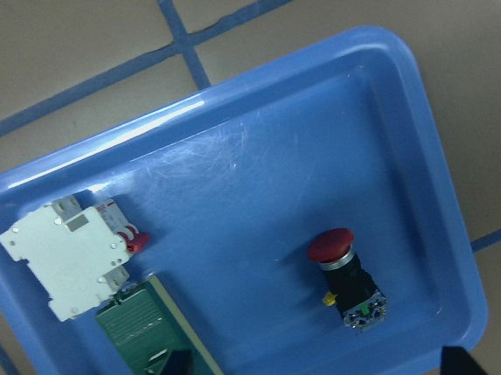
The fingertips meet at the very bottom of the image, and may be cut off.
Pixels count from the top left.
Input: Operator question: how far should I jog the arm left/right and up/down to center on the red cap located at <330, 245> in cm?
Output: 2.2 cm to the right and 1.7 cm up, then it's aligned.
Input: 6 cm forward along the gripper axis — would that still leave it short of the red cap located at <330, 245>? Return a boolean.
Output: True
